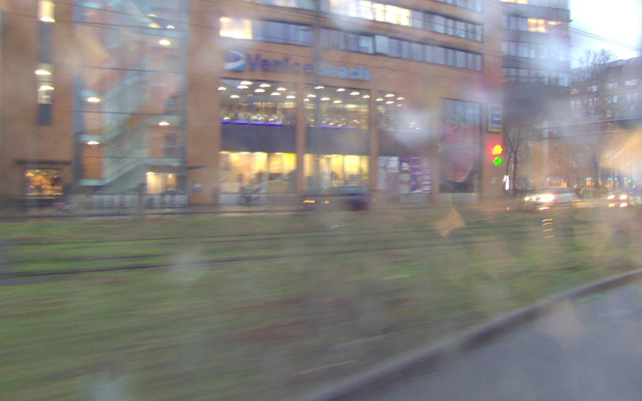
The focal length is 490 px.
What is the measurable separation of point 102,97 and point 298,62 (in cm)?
3584

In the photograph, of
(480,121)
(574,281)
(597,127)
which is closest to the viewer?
(574,281)

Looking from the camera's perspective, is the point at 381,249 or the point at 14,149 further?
the point at 14,149

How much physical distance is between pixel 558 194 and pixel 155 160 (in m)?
28.8

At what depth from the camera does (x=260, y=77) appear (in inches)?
1676

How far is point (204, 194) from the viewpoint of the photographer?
135 feet

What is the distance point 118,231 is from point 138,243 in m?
3.19

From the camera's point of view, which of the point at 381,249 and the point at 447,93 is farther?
the point at 447,93

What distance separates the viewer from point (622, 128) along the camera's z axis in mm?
41642

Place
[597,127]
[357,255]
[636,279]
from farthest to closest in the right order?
1. [597,127]
2. [357,255]
3. [636,279]

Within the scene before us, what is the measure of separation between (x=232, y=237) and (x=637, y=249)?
9.52 metres

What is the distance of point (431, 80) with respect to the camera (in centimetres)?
5059

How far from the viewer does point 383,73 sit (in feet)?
156

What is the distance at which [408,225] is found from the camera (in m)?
18.1

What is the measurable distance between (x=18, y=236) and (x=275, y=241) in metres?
7.13

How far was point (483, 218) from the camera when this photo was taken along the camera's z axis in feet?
69.4

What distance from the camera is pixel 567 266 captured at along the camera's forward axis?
8.00 metres

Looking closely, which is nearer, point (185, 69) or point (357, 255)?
point (357, 255)

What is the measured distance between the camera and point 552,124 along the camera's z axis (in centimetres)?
4642

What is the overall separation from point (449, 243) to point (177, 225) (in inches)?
366

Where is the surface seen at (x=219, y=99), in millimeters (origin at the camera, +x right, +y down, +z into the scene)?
(-8740, -8362, 41462)

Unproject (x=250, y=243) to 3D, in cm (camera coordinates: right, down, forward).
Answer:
(-181, 106, 1250)

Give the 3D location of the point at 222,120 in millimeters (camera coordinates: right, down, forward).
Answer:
(-8516, -6659, 41646)
